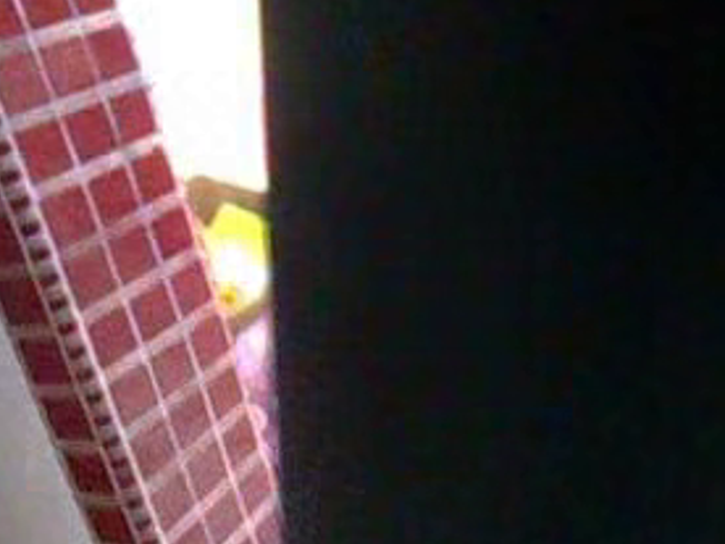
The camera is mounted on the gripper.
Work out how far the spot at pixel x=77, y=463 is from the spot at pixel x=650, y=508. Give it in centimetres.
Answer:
83.3 centimetres
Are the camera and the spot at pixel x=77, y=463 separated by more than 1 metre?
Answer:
no
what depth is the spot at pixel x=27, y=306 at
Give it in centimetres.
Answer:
79.9 centimetres
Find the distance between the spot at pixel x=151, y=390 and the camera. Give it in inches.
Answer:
33.7 inches
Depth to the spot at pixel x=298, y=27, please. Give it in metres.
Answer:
0.059 metres
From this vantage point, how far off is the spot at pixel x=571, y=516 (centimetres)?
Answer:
6.2 centimetres
